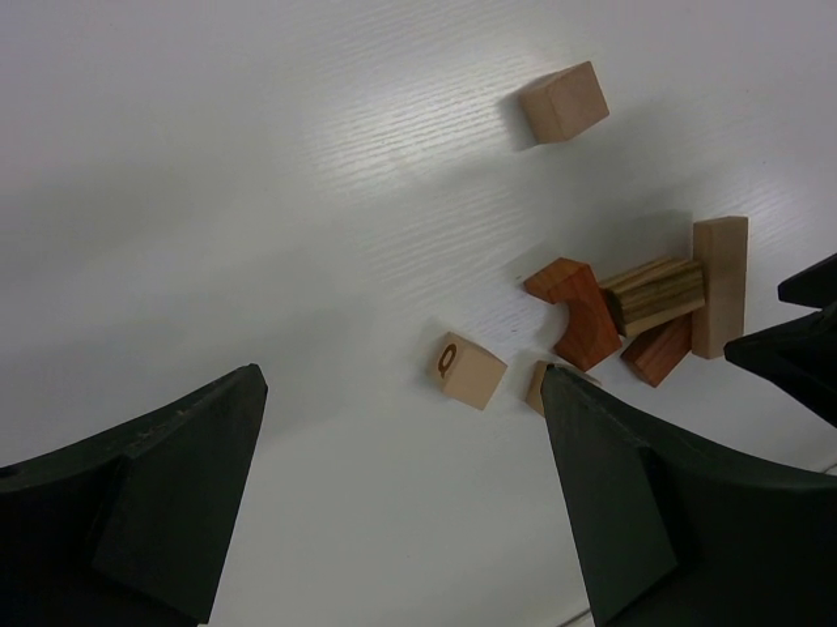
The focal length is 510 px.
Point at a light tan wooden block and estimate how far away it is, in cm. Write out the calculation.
Location: (466, 371)
Edge pixels: (435, 355), (494, 387)
Apparent span = sqrt((494 - 435)^2 + (387 - 355)^2) = 67 px
Physical span ≈ 3.8 cm
Distance from the camera = focal length * physical span / apparent span = 510 * 3.8 / 67 = 28.9 cm
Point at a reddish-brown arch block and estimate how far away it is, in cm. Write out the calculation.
Location: (591, 340)
Edge pixels: (551, 263), (597, 363)
Apparent span = sqrt((597 - 551)^2 + (363 - 263)^2) = 110 px
Physical span ≈ 6.6 cm
Distance from the camera = focal length * physical span / apparent span = 510 * 6.6 / 110 = 30.6 cm
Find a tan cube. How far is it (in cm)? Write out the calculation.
Location: (565, 103)
Edge pixels: (528, 118), (602, 91)
Apparent span = sqrt((602 - 528)^2 + (118 - 91)^2) = 79 px
Physical span ≈ 3.9 cm
Distance from the camera = focal length * physical span / apparent span = 510 * 3.9 / 79 = 25.2 cm
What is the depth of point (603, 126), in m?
0.30
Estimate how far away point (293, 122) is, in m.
0.25
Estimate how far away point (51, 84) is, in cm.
21.9
